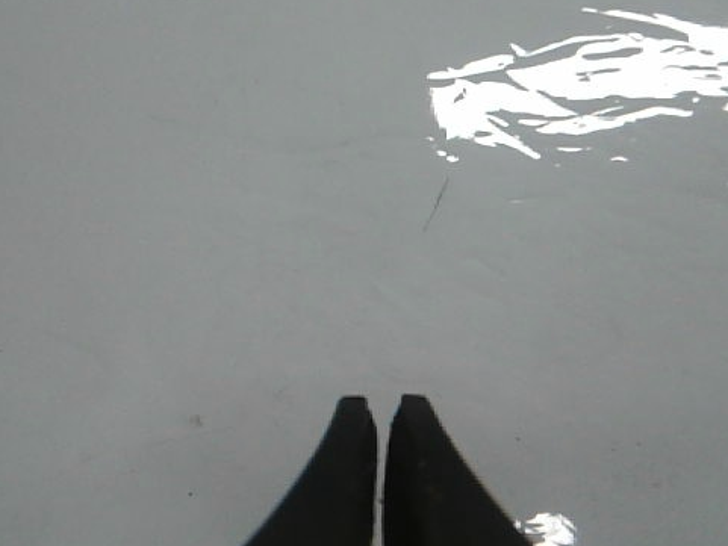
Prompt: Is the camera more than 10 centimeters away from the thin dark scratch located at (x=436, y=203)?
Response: yep

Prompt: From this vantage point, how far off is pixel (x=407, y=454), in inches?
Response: 3.8 inches from the camera.

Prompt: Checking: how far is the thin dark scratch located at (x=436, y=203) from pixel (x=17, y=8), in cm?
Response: The distance is about 14.5 centimeters.

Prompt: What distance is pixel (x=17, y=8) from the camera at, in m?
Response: Roughly 0.232 meters from the viewpoint.

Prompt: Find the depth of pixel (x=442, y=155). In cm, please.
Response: I'd estimate 20.1 centimeters.

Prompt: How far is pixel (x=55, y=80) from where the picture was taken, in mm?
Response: Around 223 millimeters.

